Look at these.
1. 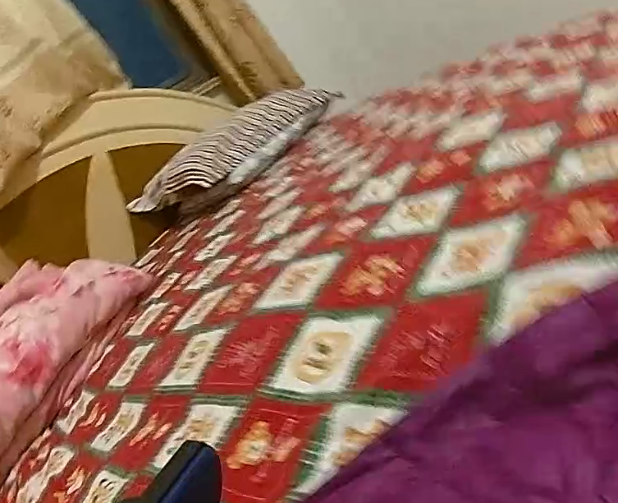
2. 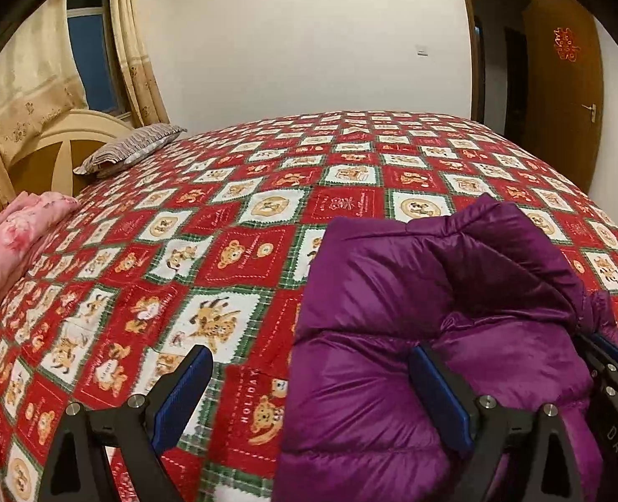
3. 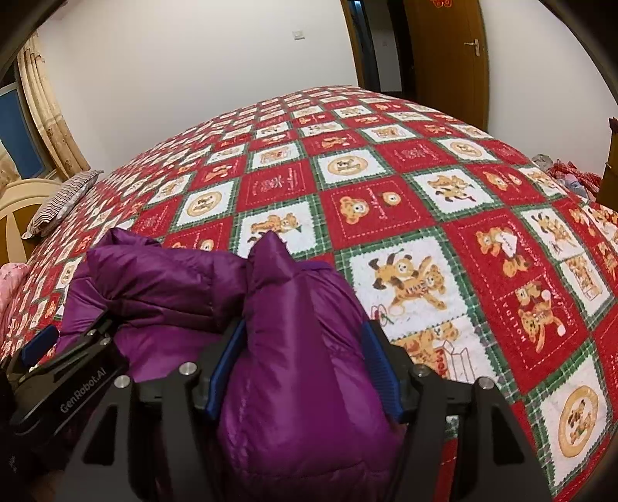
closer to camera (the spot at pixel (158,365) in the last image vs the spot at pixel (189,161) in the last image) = The spot at pixel (158,365) in the last image
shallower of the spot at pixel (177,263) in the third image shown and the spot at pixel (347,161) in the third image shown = The spot at pixel (177,263) in the third image shown
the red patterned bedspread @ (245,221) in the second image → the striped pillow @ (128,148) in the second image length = 107 centimetres
